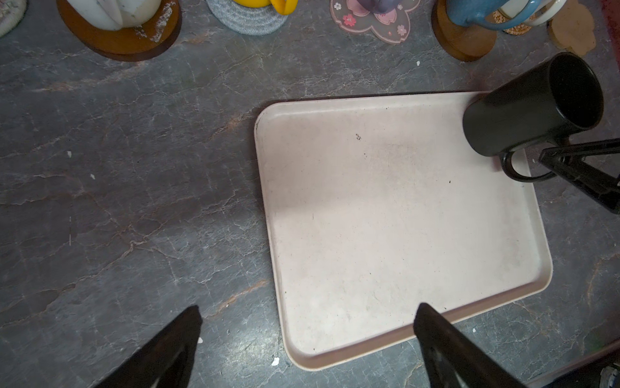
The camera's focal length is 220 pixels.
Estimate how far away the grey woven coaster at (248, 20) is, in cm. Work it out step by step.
Actual span: about 8.2 cm
Edge pixels: (213, 13), (283, 23)
Span in the image = sqrt((283 - 213)^2 + (23 - 13)^2) = 71 px
Depth = focal length * actual span / span in the image = 220 * 8.2 / 71 = 25.4 cm
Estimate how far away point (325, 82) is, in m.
0.280
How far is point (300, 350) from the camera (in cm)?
23.0
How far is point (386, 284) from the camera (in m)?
0.260
